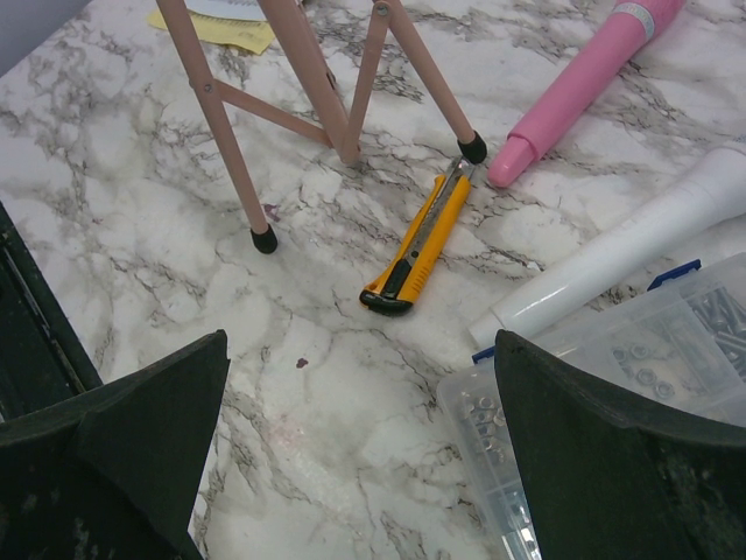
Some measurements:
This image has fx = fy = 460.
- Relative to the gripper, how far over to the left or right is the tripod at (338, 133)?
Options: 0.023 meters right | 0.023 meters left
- 0.023 meters left
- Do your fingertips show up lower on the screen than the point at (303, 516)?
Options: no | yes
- no
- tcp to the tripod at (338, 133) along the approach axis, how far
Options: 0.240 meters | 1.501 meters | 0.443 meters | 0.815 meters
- 0.240 meters
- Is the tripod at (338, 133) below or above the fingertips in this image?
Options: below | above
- above
